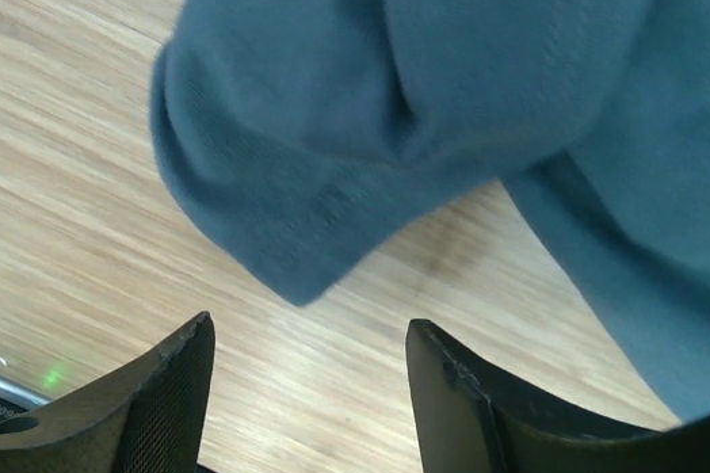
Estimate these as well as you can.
From the lens, the cloth at column 346, row 84 is about 4.0 inches away.
Centering the tool tip on the cloth at column 346, row 84 calls for a sideways translation of 0.3 inches right.
